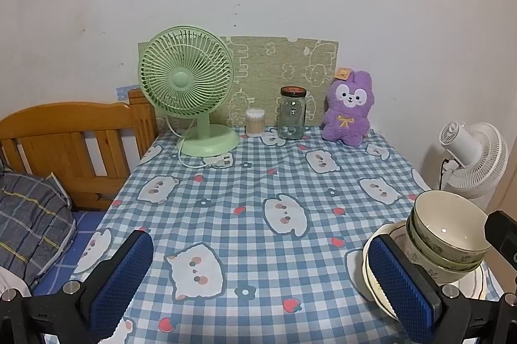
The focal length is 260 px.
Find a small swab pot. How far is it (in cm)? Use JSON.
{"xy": [255, 122], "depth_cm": 73.1}
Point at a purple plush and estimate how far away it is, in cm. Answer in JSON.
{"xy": [349, 106], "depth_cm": 68.5}
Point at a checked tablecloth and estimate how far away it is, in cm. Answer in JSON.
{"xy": [257, 243], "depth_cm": 40.4}
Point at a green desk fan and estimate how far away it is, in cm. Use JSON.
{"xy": [189, 92], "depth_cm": 52.9}
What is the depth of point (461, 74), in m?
0.73
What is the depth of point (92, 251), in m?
0.35
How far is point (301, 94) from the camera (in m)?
0.68
